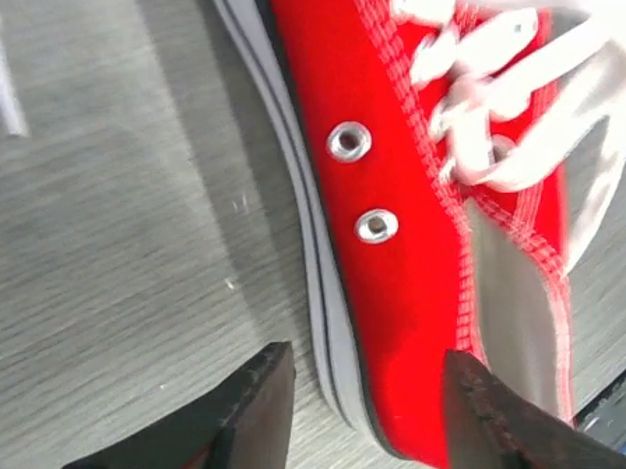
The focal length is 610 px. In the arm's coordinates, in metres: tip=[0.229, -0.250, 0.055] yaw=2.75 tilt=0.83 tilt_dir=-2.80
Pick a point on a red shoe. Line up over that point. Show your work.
Red shoe: at (361, 43)
Spot straight below the gripper: (274, 306)
Offset right in the picture ~ 0.000 m
Offset up in the picture ~ 0.071 m
Picture right, in the arm's axes = (cos(yaw), sin(yaw)) = (cos(2.75), sin(2.75)) = (-0.924, 0.382)
Picture up, in the arm's axes = (-sin(yaw), cos(yaw)) = (-0.382, -0.924)
Move = offset right * picture right + offset up * picture up = 0.000 * (-0.924, 0.382) + 0.071 * (-0.382, -0.924) = (-0.027, -0.066) m
New position = tip + move = (0.229, -0.250) + (-0.027, -0.066) = (0.202, -0.316) m
Distance to move = sqrt((-0.027)**2 + (-0.066)**2) = 0.071 m
Lined up already (within 0.02 m)? 0.071 >= 0.02, so no
